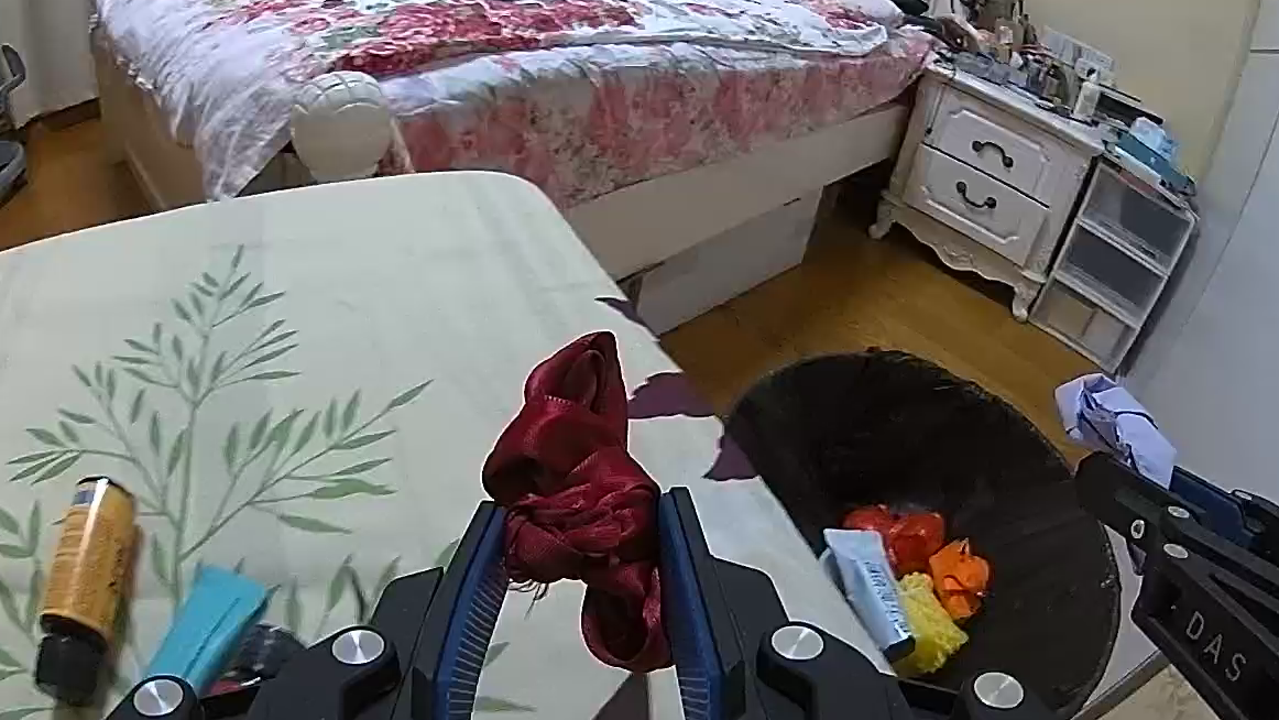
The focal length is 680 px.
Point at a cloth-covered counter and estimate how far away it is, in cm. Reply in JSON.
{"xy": [352, 273], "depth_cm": 31.9}
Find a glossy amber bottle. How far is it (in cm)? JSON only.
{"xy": [87, 586], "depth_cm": 15.0}
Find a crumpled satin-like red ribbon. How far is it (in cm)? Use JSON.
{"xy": [572, 492], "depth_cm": 11.8}
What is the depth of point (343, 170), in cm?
57.0
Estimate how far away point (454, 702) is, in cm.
7.3
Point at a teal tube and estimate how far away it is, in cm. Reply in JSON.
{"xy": [208, 624], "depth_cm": 16.4}
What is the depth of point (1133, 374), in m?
1.35
